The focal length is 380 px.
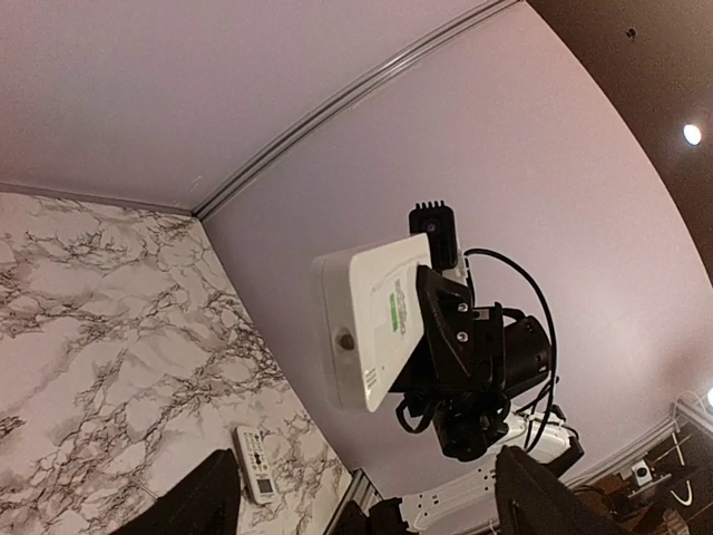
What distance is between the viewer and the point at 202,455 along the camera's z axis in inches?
18.42

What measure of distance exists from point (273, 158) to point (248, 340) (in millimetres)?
407

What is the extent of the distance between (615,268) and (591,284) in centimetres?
6.8

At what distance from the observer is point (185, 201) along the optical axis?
0.793 metres

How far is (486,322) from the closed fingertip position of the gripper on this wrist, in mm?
177

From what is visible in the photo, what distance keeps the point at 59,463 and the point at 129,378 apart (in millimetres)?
169

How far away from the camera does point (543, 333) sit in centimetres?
31.0

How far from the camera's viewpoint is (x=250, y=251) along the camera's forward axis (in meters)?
0.850

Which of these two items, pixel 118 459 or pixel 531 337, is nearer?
pixel 531 337

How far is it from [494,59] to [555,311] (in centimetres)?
56.1

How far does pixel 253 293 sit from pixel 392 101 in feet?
1.757

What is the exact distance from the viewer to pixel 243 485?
0.496 m

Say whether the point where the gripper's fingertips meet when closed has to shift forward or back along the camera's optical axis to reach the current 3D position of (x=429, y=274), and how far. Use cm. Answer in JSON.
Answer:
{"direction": "forward", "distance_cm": 10.2}

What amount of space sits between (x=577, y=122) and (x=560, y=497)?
829mm

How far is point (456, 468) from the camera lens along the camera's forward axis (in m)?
0.758

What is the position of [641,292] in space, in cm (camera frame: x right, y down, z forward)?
(59.0, 3.7, 65.2)

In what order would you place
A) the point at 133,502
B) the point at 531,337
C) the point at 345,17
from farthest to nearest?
the point at 345,17, the point at 133,502, the point at 531,337

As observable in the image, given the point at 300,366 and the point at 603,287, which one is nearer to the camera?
the point at 603,287

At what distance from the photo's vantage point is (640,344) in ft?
2.144

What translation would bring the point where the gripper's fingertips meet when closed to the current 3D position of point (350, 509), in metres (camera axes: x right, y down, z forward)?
(-0.028, 0.424, 0.573)

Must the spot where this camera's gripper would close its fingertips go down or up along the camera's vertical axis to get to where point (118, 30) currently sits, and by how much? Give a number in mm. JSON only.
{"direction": "up", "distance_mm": 351}

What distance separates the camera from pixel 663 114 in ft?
5.011

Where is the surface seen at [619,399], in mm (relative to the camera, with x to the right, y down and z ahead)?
(563, 273, 665)

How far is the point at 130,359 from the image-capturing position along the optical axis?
455mm

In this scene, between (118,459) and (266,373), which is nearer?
(118,459)

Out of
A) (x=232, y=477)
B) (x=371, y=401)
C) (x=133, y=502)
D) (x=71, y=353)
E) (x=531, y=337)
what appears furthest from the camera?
(x=71, y=353)

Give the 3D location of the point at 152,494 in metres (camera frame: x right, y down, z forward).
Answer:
(-0.251, 0.260, 0.348)
